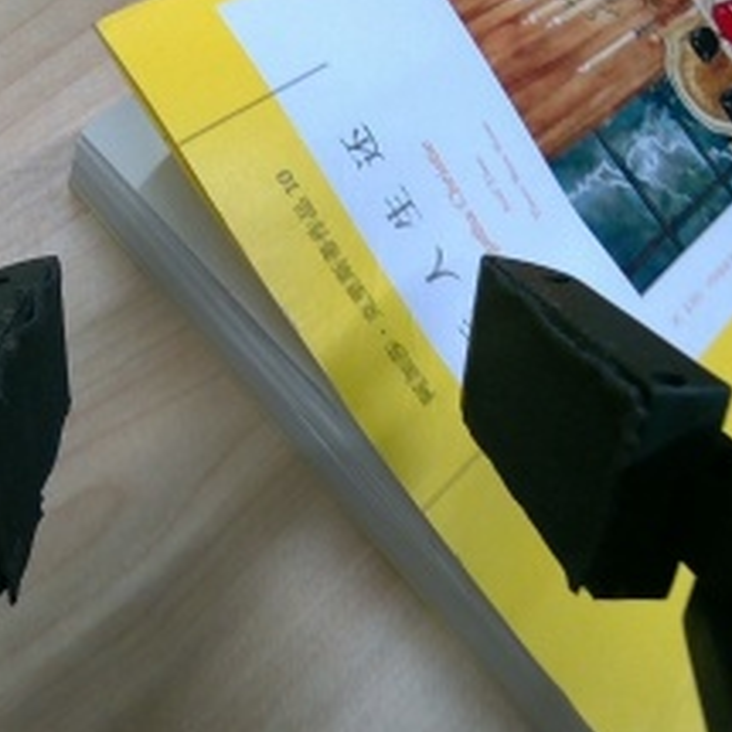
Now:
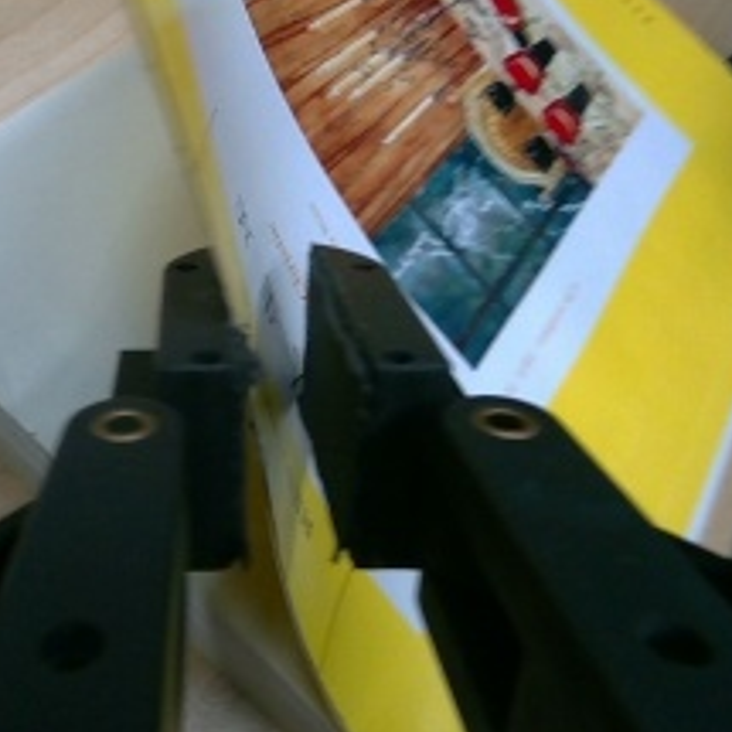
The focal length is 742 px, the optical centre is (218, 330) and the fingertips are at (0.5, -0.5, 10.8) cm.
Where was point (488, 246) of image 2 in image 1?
[668, 185]
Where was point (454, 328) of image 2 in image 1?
[624, 255]
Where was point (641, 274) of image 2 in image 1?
out of view
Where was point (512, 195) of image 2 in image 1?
[700, 141]
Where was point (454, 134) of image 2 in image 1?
[651, 72]
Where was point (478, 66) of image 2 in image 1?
[685, 9]
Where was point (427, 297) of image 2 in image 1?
[598, 222]
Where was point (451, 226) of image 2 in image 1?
[633, 160]
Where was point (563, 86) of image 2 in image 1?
out of view
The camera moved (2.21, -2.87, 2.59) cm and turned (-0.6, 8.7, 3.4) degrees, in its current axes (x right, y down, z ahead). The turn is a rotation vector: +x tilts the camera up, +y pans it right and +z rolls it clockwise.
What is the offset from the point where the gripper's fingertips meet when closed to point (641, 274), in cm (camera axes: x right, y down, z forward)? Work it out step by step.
In image 1: out of view, so can't triangulate
Estimated depth: about 18.4 cm
Right of the camera = (x - centre x) * depth / focal length = (641 - 218) * 18.4 / 742 = 10.5 cm
Down from the camera = (y - centre y) * depth / focal length = (274 - 330) * 18.4 / 742 = -1.4 cm
Offset = (right, down, depth) - fingertips = (10.5, -1.4, 18.4) - (0.5, -0.5, 10.8) = (10.0, -0.9, 7.6) cm
Between the fingers? no
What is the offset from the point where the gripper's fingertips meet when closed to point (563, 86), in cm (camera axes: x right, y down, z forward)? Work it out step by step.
In image 1: out of view, so can't triangulate
Estimated depth: about 19.7 cm
Right of the camera = (x - centre x) * depth / focal length = (563 - 218) * 19.7 / 742 = 9.2 cm
Down from the camera = (y - centre y) * depth / focal length = (86 - 330) * 19.7 / 742 = -6.5 cm
Offset = (right, down, depth) - fingertips = (9.2, -6.5, 19.7) - (0.5, -0.5, 10.8) = (8.7, -6.0, 8.9) cm
Between the fingers? no
